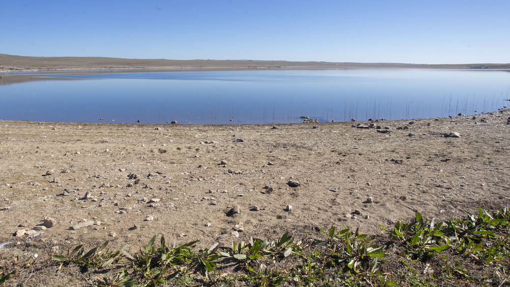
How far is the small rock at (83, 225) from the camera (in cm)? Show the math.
Opposite edges: (69, 228), (94, 221)
True span ~ 33.2 cm
Apparent span = sqrt((94 - 69)**2 + (228 - 221)**2) = 26 px
Focal length ~ 320 px
Distance from the camera = focal length * true span / apparent span = 320 * 33.2 / 26 = 408.6 cm
